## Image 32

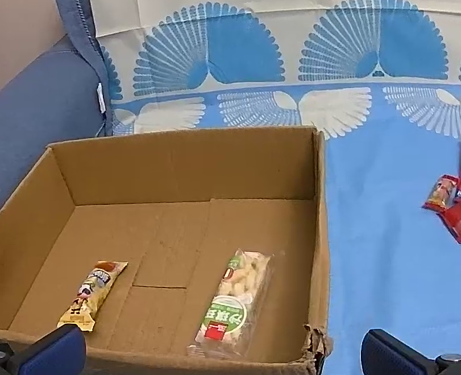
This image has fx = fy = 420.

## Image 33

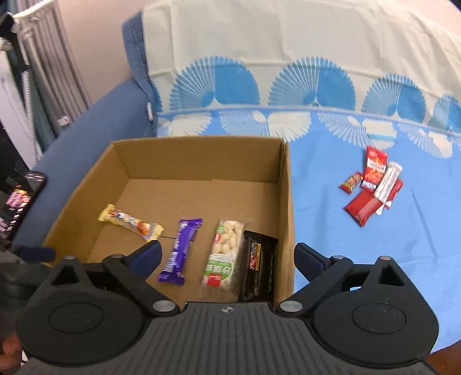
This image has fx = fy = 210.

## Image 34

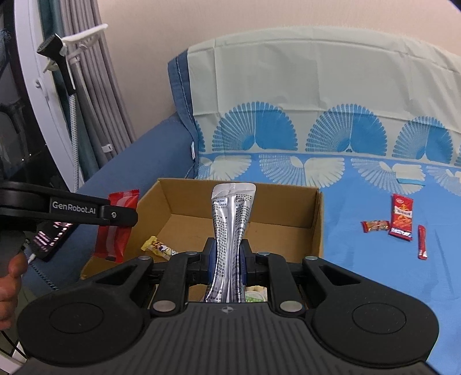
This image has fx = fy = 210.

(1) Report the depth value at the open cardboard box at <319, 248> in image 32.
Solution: That's 32.5cm.
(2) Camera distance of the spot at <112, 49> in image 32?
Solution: The camera is 74.7cm from the spot at <112, 49> in image 32.
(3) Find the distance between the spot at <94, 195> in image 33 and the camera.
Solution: 35.2cm, roughly.
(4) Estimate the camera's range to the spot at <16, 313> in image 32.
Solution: Maybe 43.5cm.
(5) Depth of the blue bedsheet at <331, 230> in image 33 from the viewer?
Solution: The camera is 35.7cm from the blue bedsheet at <331, 230> in image 33.
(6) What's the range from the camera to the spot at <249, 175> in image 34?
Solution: Somewhere near 66.1cm.
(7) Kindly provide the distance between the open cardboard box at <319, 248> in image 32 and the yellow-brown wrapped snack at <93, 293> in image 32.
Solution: Around 23.1cm.
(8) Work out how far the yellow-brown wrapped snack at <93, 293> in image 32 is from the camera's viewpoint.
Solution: 40.4cm from the camera.
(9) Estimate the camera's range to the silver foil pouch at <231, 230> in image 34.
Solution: The camera is 12.4cm from the silver foil pouch at <231, 230> in image 34.
